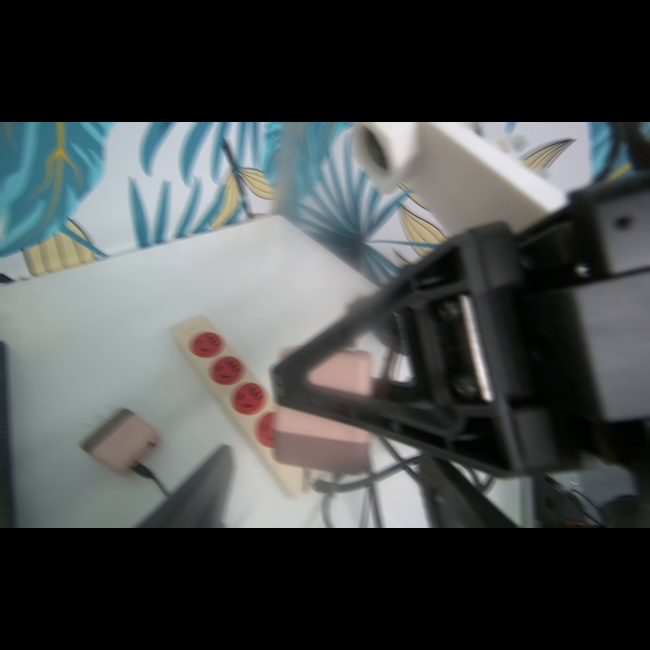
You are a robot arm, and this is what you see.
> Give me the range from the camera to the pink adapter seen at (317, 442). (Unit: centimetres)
Roughly 9.1 centimetres
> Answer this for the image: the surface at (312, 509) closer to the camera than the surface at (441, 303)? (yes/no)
No
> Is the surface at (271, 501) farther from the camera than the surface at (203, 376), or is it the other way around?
The surface at (203, 376)
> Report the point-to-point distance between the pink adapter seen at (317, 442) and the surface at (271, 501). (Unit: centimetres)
Roughly 20.7 centimetres
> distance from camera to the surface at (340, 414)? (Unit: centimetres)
Roughly 8.1 centimetres
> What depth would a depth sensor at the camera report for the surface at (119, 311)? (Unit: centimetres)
Roughly 32.2 centimetres
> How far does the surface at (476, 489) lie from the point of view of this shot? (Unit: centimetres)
Roughly 6.9 centimetres
